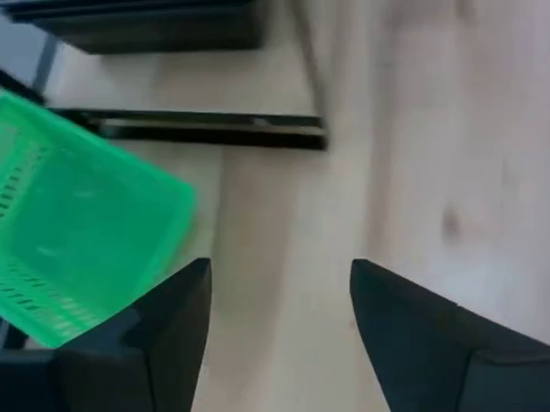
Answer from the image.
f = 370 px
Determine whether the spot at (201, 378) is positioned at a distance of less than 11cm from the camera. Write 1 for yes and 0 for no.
0
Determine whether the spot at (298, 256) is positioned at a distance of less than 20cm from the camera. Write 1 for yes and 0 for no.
0
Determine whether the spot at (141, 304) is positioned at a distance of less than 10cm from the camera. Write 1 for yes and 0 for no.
1
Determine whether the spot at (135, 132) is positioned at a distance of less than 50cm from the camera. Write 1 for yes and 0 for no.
1
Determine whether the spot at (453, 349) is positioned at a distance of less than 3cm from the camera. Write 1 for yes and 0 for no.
0
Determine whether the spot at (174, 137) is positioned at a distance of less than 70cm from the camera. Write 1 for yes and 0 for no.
1
